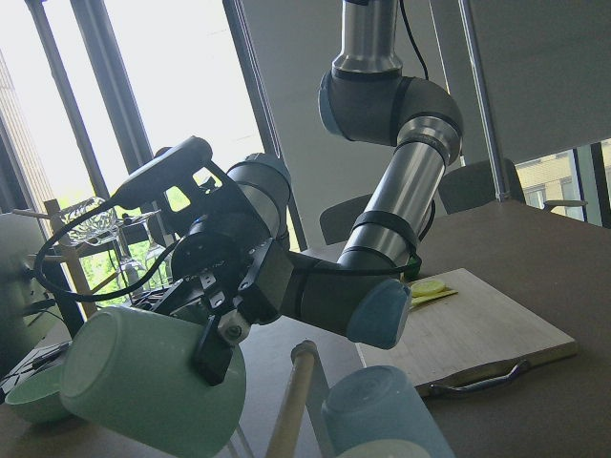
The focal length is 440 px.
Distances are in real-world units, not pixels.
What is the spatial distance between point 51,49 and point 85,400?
1.417 metres

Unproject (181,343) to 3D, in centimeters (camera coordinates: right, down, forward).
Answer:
(-6.8, 6.1, 24.2)

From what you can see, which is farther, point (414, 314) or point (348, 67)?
point (414, 314)

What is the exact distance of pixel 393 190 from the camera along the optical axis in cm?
50.8

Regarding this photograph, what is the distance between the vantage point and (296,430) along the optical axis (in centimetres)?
21.7

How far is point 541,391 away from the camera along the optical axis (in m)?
0.463

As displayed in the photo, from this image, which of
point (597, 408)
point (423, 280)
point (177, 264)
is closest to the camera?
point (177, 264)

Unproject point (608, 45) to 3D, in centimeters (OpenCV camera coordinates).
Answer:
(167.4, -103.2, 243.8)

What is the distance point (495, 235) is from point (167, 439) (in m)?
0.940

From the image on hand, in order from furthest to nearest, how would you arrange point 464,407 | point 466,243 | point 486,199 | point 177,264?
point 486,199
point 466,243
point 464,407
point 177,264

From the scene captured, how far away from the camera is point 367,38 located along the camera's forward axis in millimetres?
625

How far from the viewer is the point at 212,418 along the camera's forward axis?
24.2 centimetres

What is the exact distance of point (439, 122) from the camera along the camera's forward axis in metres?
0.586

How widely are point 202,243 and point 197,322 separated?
6.5 cm

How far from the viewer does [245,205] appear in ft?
1.179

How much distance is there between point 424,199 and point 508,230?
0.614 metres

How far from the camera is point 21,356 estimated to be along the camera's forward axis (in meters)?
0.973

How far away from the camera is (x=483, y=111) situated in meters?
1.299

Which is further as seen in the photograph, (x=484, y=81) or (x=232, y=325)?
(x=484, y=81)

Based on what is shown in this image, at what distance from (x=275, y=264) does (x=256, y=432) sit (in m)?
0.332

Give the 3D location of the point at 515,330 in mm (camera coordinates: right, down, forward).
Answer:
(268, 127, 568)

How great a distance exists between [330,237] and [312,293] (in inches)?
59.50

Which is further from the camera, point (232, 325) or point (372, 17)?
point (372, 17)
